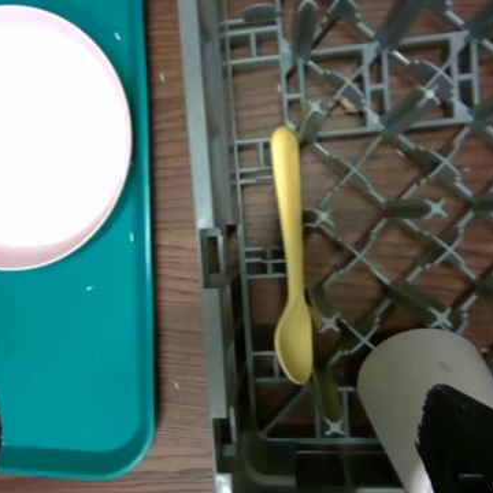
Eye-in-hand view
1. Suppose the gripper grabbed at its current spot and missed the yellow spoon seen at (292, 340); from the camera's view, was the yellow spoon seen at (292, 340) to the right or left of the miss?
right
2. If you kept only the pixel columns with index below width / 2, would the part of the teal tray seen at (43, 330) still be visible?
yes
